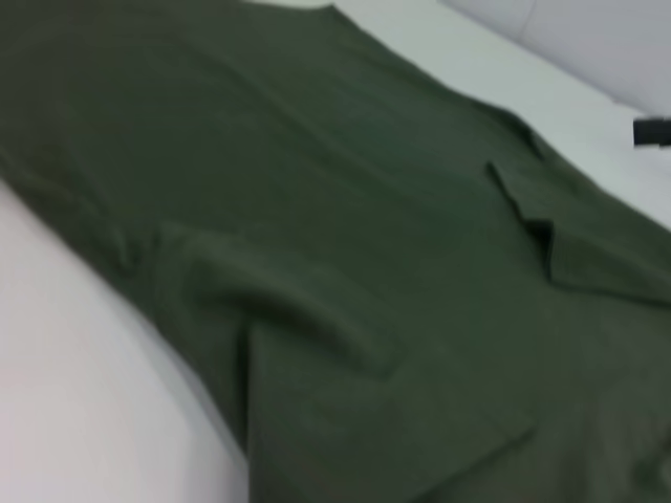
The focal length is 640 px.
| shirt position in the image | [346, 263] |
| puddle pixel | No puddle visible |
